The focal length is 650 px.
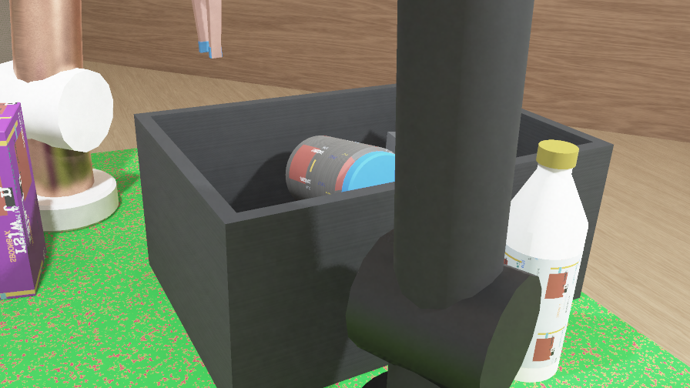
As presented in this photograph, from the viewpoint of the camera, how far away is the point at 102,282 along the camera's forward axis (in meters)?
0.672

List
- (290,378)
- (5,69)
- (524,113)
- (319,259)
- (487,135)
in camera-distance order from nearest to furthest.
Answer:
1. (487,135)
2. (319,259)
3. (290,378)
4. (524,113)
5. (5,69)

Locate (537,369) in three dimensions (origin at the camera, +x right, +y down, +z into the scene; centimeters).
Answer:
(16.3, 14.9, 55.1)

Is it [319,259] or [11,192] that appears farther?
[11,192]

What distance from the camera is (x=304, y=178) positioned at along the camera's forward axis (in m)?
0.640

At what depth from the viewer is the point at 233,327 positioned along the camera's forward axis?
18.51 inches

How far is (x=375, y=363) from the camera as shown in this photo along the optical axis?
1.839 feet

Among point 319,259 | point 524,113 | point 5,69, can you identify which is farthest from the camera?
point 5,69

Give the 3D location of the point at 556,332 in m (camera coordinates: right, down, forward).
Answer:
(0.175, 0.114, 0.539)

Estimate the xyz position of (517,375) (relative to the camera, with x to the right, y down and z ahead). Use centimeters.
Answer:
(14.7, 15.5, 55.5)

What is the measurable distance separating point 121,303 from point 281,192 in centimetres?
21.0

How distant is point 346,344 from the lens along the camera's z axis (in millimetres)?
534

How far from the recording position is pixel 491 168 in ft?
1.133

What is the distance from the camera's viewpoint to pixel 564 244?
19.72 inches

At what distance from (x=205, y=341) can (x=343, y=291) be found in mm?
128

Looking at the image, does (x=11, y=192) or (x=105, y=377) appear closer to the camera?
(x=105, y=377)

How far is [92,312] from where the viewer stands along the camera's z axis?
62.4 centimetres

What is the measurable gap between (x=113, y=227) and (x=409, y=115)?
0.544 m

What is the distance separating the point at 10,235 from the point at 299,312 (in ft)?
1.011

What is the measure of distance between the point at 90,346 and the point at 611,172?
2533 mm

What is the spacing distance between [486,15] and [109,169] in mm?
757

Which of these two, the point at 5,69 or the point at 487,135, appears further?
the point at 5,69

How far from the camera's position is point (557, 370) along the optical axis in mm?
571
